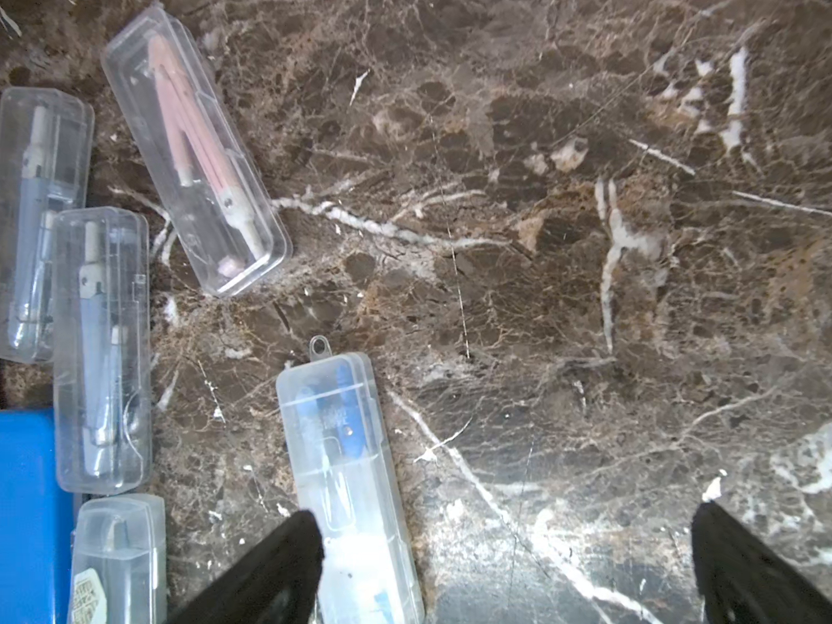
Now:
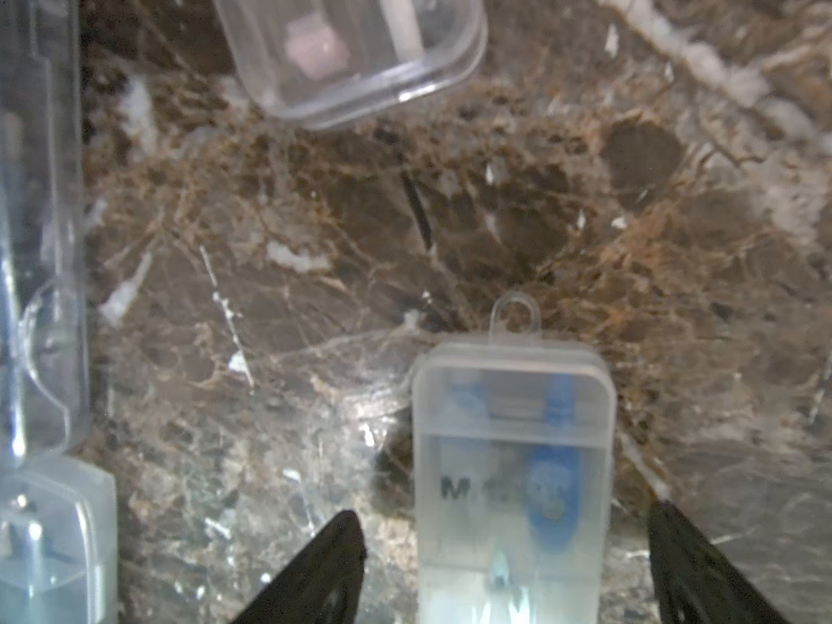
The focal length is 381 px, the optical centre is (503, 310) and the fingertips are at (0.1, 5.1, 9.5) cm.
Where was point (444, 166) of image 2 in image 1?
[288, 294]
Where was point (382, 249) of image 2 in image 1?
[270, 337]
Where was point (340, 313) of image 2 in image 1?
[258, 372]
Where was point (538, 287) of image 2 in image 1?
[335, 332]
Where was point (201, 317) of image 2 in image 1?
[200, 394]
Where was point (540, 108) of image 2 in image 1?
[318, 261]
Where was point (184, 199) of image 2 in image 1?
[190, 341]
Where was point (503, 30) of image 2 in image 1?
[299, 238]
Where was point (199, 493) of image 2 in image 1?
[205, 495]
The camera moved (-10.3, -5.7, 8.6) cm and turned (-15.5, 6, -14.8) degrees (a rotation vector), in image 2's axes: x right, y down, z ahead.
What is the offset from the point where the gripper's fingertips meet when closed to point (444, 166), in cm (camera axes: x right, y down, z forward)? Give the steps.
In image 1: (288, 294)
Lens distortion: small
Without the rotation = (288, 294) rotated by (15.5, -6, 14.8) degrees = (241, 113)
Disparity in x = 241 - 444 = -203 px
Pixels from centre = 241 - 503 = -262 px
Depth = (focal length × move right - pixels from centre × move ahead) / disparity = (381 × (-10.3) - (-262) × 8.6) / (-203) = (-3924.3 - (-2253.2)) / (-203) = -1671.1 / (-203) = 8.2 cm
Right of the camera ≈ -1.3 cm
Down from the camera ≈ -2.9 cm
From the fingertips = (right, down, depth) - fingertips = (-1.3, -2.9, 8.2) - (0.1, 5.1, 9.5) = (-1.4, -8.0, -1.3) cm
Is that point where the fingertips would close? no
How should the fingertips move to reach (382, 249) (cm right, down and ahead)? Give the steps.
In image 1: (270, 337)
Lens distortion: small
Without the rotation = (270, 337) rotated by (15.5, -6, 14.8) degrees = (215, 158)
Disparity in x = 215 - 382 = -167 px
Pixels from centre = 215 - 503 = -288 px
Depth = (focal length × move right - pixels from centre × move ahead) / disparity = (381 × (-10.3) - (-288) × 8.6) / (-167) = (-3924.3 - (-2476.8)) / (-167) = -1447.5 / (-167) = 8.7 cm
Right of the camera = (x - centre x) × depth / focal length = (382 - 503) × 8.7 / 381 = -2.8 cm
Down from the camera = (y - centre y) × depth / focal length = (249 - 310) × 8.7 / 381 = -1.4 cm
From the fingertips = (right, down, depth) - fingertips = (-2.8, -1.4, 8.7) - (0.1, 5.1, 9.5) = (-2.9, -6.5, -0.8) cm
Is that point where the fingertips would close? no
